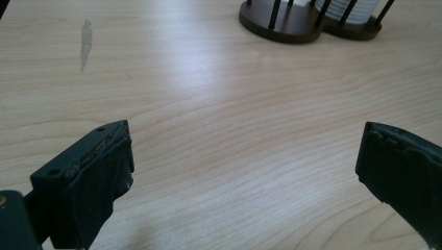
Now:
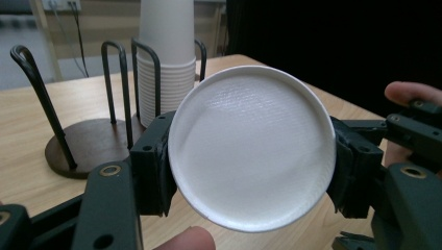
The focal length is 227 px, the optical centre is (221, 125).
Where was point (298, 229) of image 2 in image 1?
out of view
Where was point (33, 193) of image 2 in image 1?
[240, 41]
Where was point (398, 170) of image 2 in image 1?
on the gripper
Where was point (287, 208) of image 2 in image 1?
out of view
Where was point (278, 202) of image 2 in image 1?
out of view
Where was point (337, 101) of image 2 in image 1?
out of view
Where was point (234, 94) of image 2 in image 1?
out of view
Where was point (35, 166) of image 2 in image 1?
[232, 24]
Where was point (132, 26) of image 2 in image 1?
out of view
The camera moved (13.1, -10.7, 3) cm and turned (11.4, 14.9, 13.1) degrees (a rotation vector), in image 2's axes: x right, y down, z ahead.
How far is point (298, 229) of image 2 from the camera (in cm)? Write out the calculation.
In image 1: out of view, so can't triangulate
Estimated depth ≈ 23.0 cm
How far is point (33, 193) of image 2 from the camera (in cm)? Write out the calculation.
In image 1: (240, 41)
Lens distortion: small
With the camera's turn undone = (240, 41) rotated by (-11.4, -14.9, -13.1) degrees = (167, 93)
Parallax in x = 167 - 33 = 134 px
Pixels from centre = 167 - 221 = -54 px
Depth = (focal length · move right - pixels from centre · move ahead) / parallax = (227 · 13.1 - (-54) · 3) / 134 = (2973.7 - (-162)) / 134 = 3135.7 / 134 = 23.4 cm
